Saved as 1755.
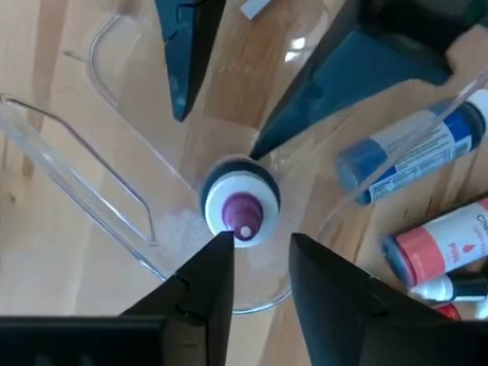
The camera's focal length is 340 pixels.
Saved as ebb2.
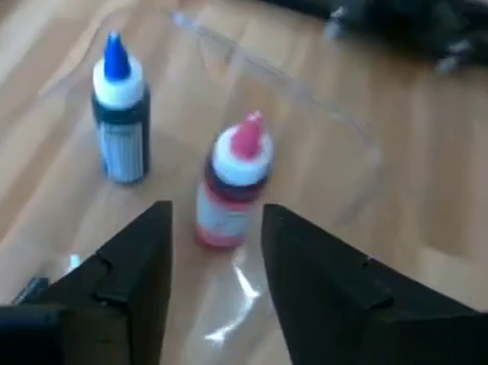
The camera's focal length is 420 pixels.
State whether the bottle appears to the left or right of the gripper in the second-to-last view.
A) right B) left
A) right
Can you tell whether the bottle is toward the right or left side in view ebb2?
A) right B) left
B) left
